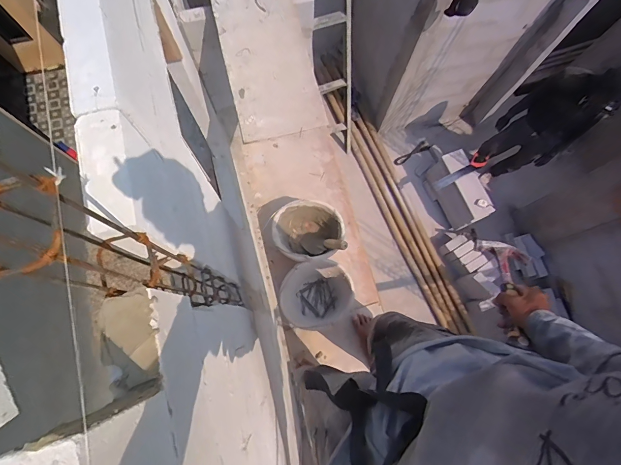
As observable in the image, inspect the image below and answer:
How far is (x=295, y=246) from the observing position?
133.9cm

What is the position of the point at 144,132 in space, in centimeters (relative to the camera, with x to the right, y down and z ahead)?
(-33.3, -20.0, 69.2)

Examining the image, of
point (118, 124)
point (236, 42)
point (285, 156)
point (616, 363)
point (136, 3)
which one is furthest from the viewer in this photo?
point (236, 42)

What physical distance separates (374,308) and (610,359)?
2.920 feet

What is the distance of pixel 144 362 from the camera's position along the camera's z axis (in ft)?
1.588

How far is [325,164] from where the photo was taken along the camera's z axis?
1447 millimetres

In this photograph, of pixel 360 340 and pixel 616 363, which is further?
pixel 360 340

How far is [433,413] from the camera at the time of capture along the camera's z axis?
12.42 inches

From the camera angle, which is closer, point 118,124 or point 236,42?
point 118,124

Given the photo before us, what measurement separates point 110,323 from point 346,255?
0.954 meters

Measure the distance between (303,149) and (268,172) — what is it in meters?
0.181

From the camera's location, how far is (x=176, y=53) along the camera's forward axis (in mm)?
1509

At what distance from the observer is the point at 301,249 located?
1.336 m

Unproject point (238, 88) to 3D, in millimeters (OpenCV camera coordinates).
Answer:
(-330, -660, 1575)

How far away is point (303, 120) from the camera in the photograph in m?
1.510

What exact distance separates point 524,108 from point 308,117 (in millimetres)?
1629

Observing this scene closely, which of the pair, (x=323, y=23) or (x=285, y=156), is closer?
(x=285, y=156)

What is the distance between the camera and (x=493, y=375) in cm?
32.2

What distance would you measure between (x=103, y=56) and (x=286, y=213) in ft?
2.519

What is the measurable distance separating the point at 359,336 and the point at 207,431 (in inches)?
30.38

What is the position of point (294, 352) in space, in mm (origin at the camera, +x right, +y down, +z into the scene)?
(-61, 454, 1305)

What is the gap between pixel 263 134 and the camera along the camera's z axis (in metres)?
1.519

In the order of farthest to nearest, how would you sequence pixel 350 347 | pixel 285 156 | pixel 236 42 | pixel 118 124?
pixel 236 42
pixel 285 156
pixel 350 347
pixel 118 124
